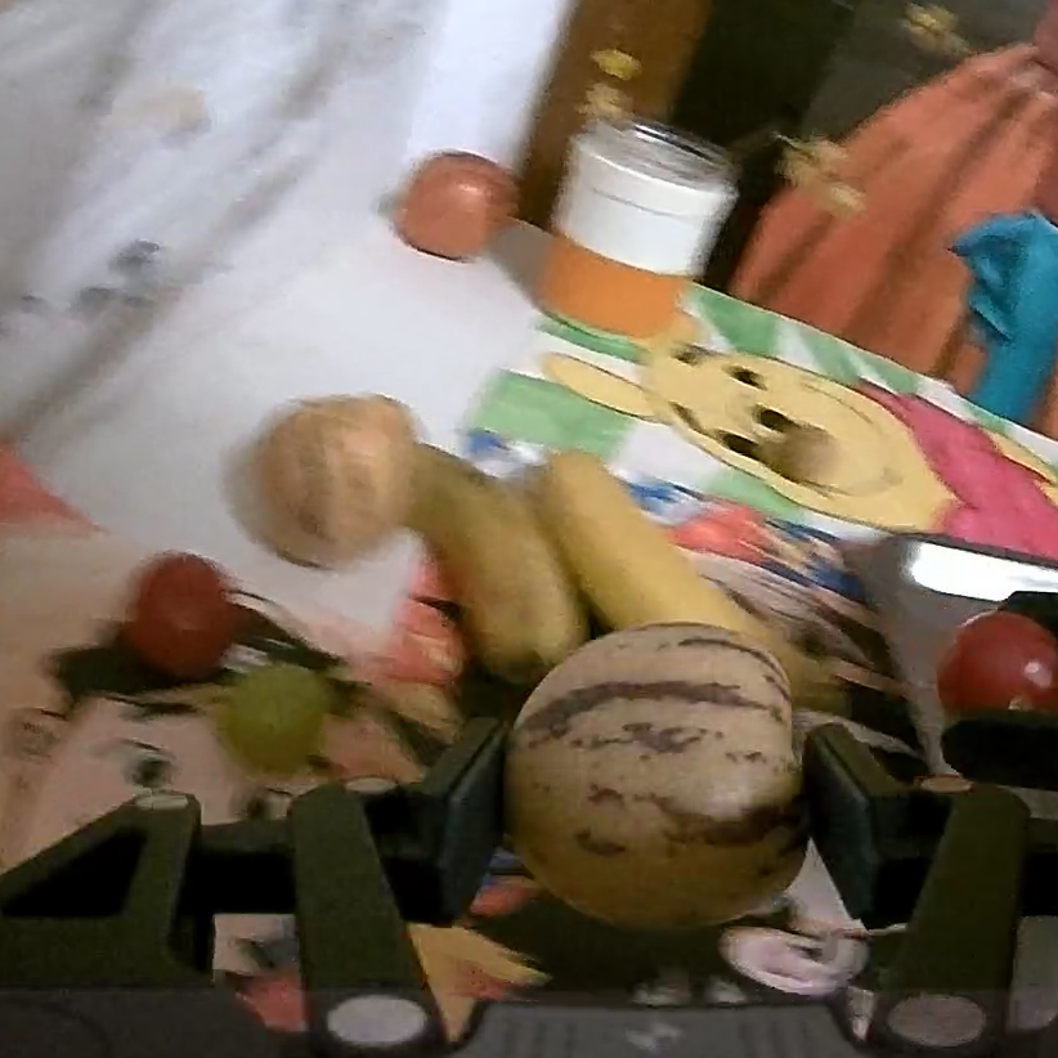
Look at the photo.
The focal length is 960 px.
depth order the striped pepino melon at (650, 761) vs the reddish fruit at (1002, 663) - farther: the reddish fruit
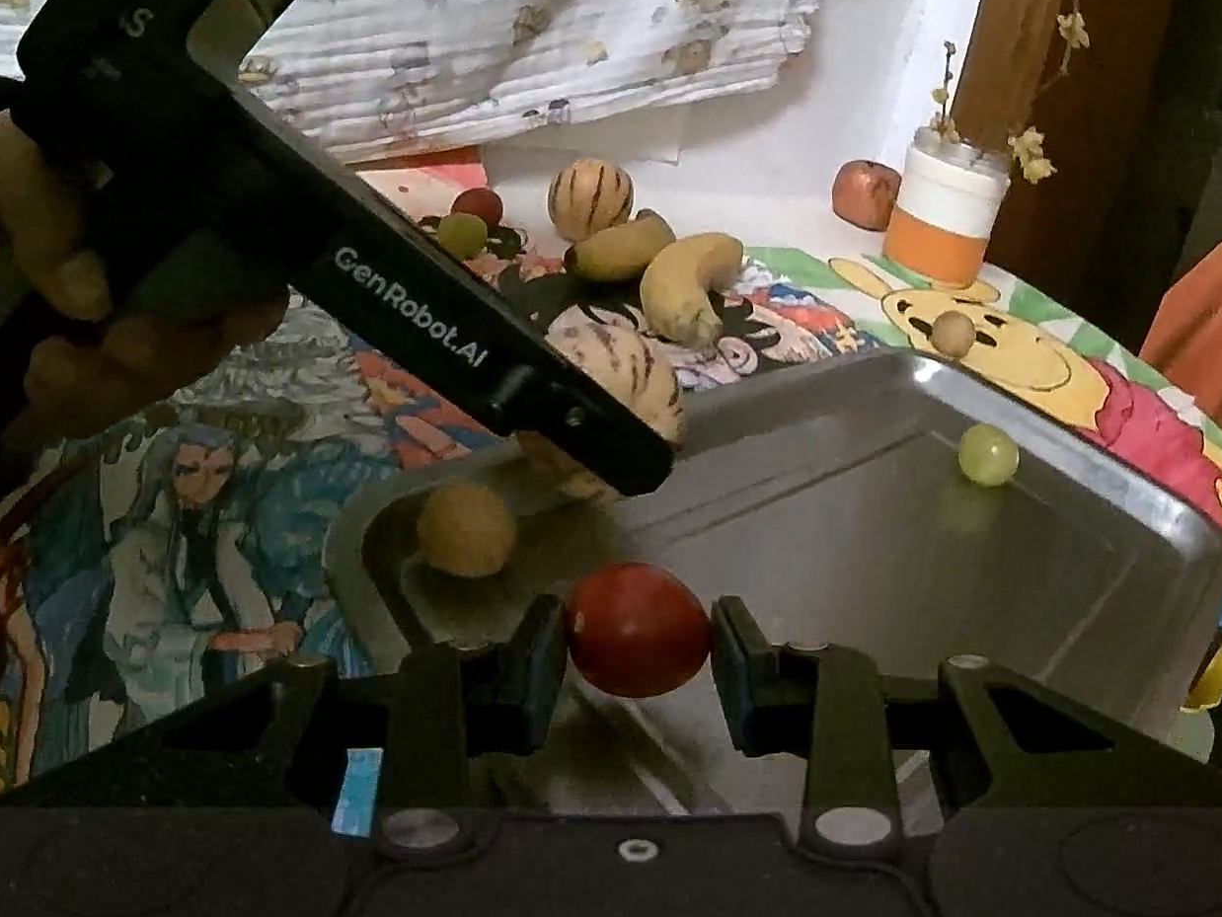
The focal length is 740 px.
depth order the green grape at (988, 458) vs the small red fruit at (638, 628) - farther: the green grape
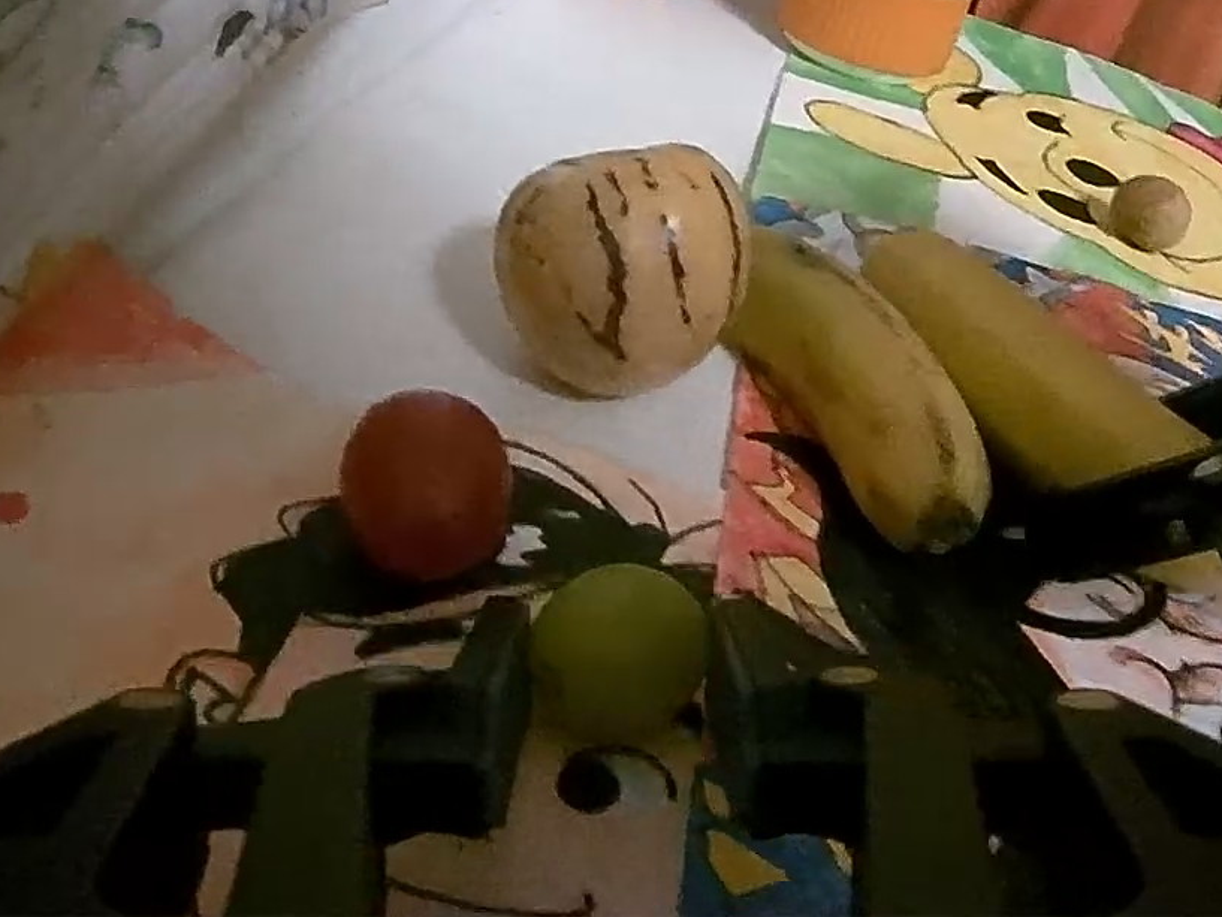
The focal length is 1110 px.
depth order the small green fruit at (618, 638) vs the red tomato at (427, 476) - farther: the red tomato
